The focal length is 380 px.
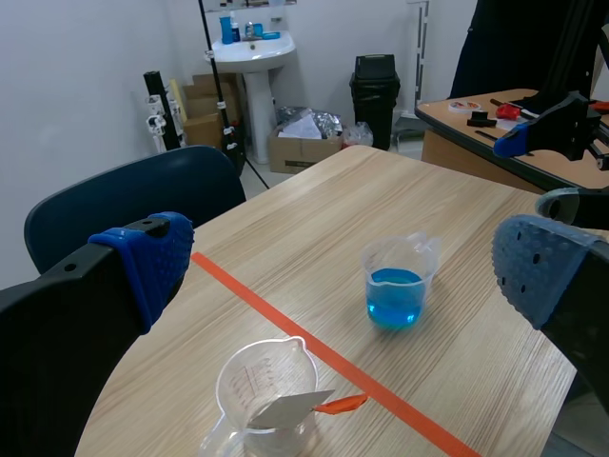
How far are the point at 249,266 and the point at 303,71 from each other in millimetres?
2487

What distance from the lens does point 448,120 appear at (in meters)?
1.095

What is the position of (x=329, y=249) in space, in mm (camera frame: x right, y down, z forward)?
(37, 24, 633)

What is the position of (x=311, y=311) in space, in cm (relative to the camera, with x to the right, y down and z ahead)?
(0.5, 10.6, 52.2)

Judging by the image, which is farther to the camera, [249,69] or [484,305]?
[249,69]

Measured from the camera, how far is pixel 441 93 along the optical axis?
2937mm

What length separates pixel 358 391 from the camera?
41.9 cm

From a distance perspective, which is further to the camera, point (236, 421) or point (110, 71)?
point (110, 71)

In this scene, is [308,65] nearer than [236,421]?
No

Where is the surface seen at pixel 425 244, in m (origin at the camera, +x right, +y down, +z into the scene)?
(0.157, 0.012, 0.499)

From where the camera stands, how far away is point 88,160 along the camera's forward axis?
1476mm

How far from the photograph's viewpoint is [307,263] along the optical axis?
608mm

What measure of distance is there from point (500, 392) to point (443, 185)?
18.72 inches

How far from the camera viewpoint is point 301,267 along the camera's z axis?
600 mm

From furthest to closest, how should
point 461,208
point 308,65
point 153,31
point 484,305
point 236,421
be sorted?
point 308,65 → point 153,31 → point 461,208 → point 484,305 → point 236,421

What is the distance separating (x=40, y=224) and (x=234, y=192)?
393mm

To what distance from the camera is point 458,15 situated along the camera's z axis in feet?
8.546

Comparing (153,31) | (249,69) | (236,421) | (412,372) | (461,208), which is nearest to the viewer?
(236,421)

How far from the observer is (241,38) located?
2610 mm

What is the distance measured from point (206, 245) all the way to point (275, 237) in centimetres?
12.2

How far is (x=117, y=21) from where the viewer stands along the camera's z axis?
5.771 ft

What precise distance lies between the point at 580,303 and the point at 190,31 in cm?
289.5

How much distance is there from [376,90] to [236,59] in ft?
3.174
